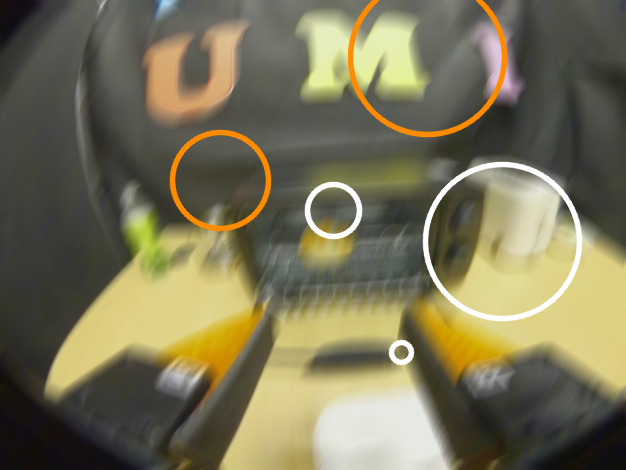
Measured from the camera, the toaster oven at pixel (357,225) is fifty centimetres away.
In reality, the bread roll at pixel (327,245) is seven centimetres wide.
